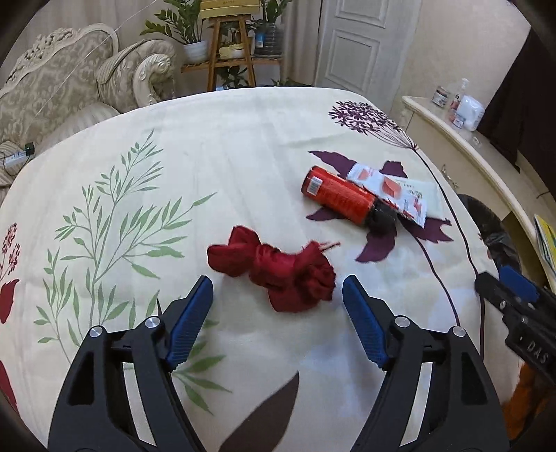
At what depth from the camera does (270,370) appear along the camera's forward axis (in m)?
0.094

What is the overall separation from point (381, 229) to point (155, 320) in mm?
146

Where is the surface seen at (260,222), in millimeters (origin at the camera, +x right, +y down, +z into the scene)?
(-13, -2, 147)

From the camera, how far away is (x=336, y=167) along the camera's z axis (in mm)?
185

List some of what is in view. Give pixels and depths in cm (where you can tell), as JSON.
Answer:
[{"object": "red-and-white wrapper", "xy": [389, 191], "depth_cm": 14.5}, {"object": "dark cap", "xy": [382, 217], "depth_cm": 13.5}, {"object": "ornate sofa", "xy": [63, 87]}, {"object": "floral tablecloth", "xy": [226, 146], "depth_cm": 19.5}, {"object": "crumpled red rose", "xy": [278, 269], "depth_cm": 9.9}, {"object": "white door", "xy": [361, 42]}]

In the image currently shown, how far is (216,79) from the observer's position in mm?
1043

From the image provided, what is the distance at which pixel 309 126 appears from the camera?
0.733 ft

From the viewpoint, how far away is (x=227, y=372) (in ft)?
0.302

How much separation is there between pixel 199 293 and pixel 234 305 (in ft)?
0.082

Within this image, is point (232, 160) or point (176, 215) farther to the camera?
point (232, 160)

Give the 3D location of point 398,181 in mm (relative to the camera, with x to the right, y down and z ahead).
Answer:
(101, -37, 159)

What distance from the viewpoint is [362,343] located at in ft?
0.270

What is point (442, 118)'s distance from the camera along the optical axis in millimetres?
630

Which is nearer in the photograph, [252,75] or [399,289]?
[399,289]

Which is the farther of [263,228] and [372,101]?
[372,101]

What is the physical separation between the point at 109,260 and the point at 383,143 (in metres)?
0.289

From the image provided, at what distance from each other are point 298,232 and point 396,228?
0.079 m

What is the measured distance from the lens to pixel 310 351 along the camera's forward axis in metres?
0.101
